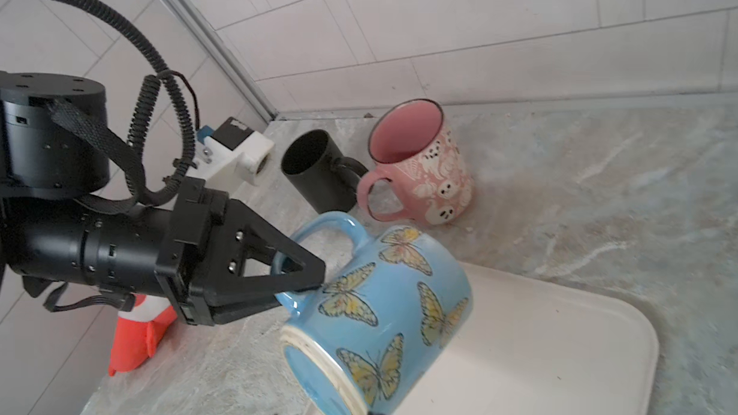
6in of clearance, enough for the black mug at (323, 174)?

Yep

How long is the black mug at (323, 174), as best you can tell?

4.9in

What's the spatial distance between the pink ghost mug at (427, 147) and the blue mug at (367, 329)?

8.7in

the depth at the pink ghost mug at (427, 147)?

16.1in

